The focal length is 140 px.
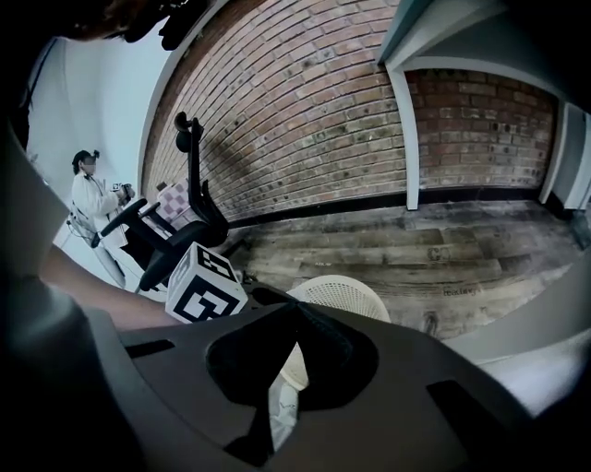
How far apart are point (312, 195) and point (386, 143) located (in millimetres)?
531

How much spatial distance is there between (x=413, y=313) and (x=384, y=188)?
2.085 ft

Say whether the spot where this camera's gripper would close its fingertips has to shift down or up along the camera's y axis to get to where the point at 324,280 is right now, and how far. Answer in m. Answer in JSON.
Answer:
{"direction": "down", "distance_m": 0.071}

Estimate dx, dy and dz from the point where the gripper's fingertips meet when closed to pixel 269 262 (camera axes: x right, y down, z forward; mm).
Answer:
(-181, 131, 777)

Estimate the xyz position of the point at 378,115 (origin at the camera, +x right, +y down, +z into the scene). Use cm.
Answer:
(35.1, -52.1, 45.1)

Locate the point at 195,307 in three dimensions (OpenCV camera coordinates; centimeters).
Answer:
(-10.3, 7.4, 11.2)

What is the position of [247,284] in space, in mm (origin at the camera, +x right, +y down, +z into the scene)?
(-86, 86, 223)

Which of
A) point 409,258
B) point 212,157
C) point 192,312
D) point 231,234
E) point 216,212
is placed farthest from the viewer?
point 231,234

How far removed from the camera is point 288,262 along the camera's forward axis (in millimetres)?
810

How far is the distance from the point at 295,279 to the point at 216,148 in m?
1.050

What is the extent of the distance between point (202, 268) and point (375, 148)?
30.99 inches

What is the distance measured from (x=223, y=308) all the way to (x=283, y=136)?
82.0 centimetres

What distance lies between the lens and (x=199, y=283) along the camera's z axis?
114 mm

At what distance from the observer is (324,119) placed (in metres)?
0.545

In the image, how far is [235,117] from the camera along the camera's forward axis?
25.19 inches

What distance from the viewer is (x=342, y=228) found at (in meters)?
0.811

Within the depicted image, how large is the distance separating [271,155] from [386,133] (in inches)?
24.86

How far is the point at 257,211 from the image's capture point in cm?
122.6

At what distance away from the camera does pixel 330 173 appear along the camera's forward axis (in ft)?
2.463

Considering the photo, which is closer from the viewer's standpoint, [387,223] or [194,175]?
[194,175]

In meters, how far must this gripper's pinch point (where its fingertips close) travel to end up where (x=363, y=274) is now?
0.557

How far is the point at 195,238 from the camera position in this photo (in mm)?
689

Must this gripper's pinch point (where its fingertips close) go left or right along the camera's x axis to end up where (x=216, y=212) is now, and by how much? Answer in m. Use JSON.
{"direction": "left", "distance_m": 0.472}

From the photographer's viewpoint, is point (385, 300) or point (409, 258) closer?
point (385, 300)

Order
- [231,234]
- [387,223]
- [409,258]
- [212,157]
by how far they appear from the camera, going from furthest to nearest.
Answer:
[231,234]
[212,157]
[387,223]
[409,258]

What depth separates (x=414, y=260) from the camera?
0.491m

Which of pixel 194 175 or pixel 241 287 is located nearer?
pixel 241 287
